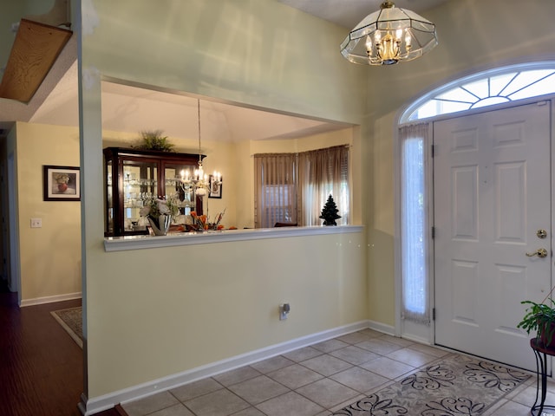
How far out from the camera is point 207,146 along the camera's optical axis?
6.70m

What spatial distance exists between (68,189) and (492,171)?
5286 millimetres

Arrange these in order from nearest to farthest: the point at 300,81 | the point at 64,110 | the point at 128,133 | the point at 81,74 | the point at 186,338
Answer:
the point at 81,74 < the point at 186,338 < the point at 300,81 < the point at 64,110 < the point at 128,133

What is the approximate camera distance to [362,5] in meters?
3.57

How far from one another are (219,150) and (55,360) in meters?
4.27

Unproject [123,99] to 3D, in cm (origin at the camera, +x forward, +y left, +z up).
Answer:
(540, 218, 154)

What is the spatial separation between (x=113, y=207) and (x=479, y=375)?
4.83 m

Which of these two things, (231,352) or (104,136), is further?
(104,136)

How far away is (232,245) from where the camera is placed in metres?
3.25

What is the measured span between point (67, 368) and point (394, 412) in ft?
8.66

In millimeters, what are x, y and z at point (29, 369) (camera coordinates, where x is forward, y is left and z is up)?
(3203, 2085, -1358)

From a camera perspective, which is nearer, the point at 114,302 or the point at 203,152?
the point at 114,302

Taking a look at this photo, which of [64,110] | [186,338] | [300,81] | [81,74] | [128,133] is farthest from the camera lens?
[128,133]

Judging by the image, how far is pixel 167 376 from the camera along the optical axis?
2863 millimetres

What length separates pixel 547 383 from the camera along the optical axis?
9.37 feet

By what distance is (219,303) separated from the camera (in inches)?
125

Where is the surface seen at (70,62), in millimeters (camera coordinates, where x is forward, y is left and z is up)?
(3117, 1689, 1186)

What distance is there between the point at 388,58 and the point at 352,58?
1.36 ft

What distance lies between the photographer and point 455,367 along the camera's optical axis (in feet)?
10.4

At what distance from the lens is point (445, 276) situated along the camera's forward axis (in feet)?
11.8

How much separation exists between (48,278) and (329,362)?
417 centimetres

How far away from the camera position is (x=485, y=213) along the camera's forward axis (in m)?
3.32

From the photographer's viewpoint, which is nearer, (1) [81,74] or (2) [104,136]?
(1) [81,74]
